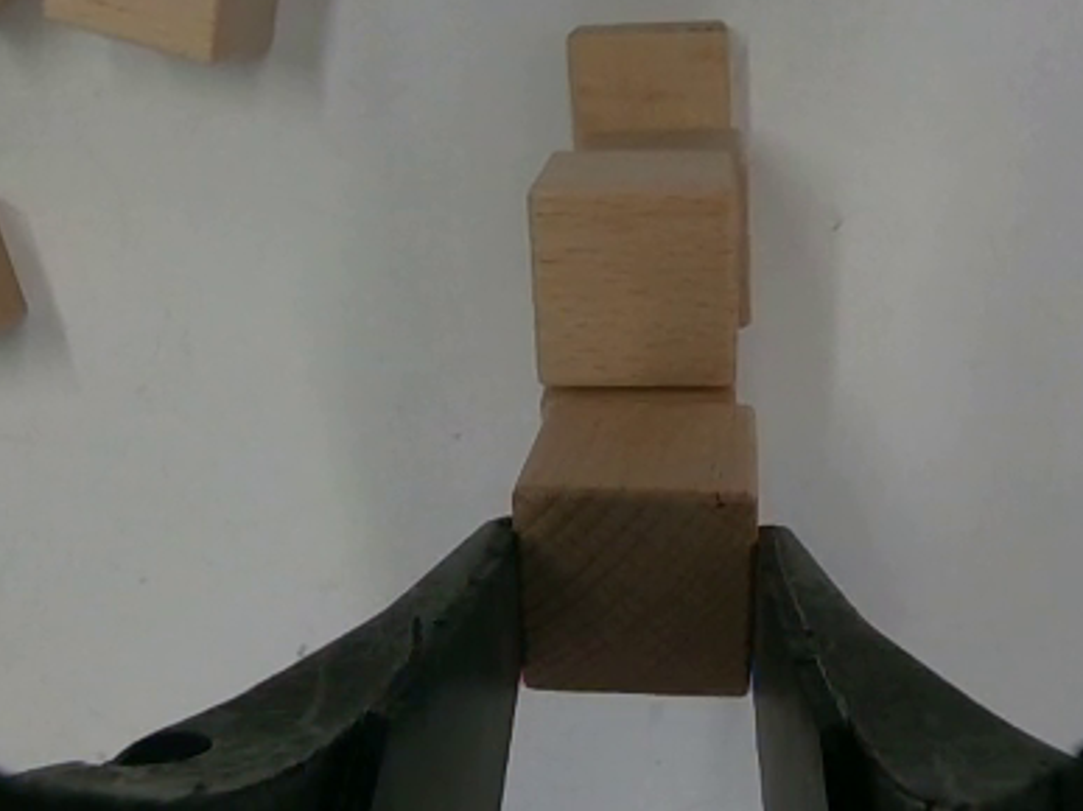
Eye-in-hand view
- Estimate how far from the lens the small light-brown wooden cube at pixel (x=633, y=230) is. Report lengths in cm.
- Approximately 15.4cm
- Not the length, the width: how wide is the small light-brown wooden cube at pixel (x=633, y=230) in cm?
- Approximately 2.9cm
